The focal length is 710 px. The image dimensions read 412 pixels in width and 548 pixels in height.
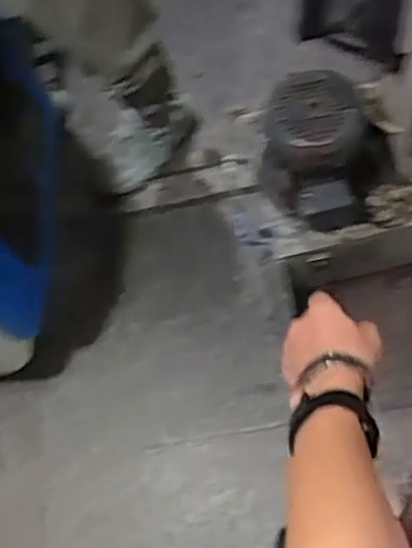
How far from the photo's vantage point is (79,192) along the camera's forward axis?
1.605 meters

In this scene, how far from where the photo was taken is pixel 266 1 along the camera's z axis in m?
1.680

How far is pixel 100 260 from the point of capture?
155.3 cm

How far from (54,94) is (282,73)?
0.532m

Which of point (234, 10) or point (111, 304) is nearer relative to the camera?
point (111, 304)

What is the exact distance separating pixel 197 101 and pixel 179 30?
22.1 cm

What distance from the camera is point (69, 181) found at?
1603 millimetres

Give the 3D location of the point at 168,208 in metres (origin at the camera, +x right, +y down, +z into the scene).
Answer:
(-0.083, -0.148, 1.581)

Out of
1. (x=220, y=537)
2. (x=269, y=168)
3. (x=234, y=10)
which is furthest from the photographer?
(x=234, y=10)

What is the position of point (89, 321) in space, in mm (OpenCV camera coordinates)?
(-242, 96, 1515)

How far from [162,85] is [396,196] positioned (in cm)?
47.5

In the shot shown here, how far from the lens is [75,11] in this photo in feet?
3.461

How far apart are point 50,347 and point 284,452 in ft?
1.676

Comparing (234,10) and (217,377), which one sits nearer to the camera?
(217,377)

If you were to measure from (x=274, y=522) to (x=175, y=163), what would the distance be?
77.0cm

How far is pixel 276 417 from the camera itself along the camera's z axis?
141.6 centimetres

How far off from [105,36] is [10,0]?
0.591 feet

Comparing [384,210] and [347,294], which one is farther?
[347,294]

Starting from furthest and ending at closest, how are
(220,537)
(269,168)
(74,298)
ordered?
(74,298), (220,537), (269,168)

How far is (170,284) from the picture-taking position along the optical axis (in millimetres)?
1540

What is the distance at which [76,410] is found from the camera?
58.19 inches

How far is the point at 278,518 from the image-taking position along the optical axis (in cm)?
136.5

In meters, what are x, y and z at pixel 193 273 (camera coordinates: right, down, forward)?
(-0.027, -0.004, 1.537)
